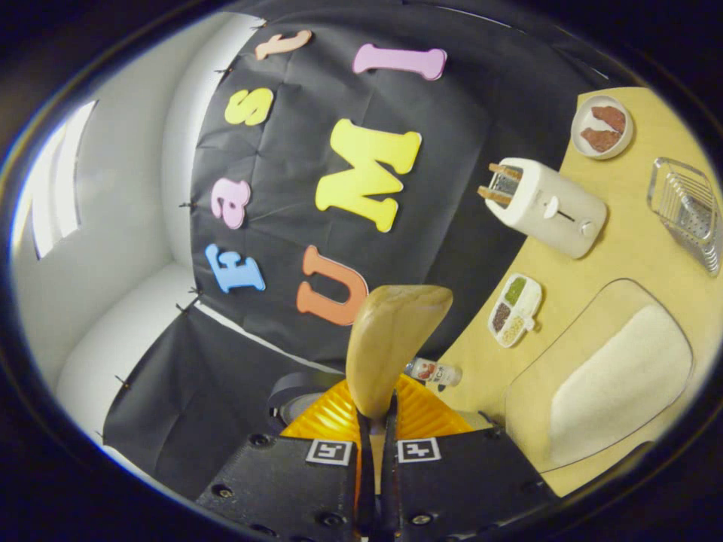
What's the depth to the spot at column 230, row 213 in m? Answer: 0.923
Distance from the spot at column 263, row 317 to the spot at column 404, row 400 in m? Answer: 1.130
What's the depth of the spot at column 285, row 275 in this frame in m? Answer: 0.957
Find the distance between the spot at column 404, row 400 and the camera. Give it in m. Answer: 0.100
Can you measure the spot at column 336, row 428 to the spot at column 253, row 178 in m? Answer: 0.990
How far is the spot at column 451, row 379 from me, looking through this camera in m? Answer: 0.582
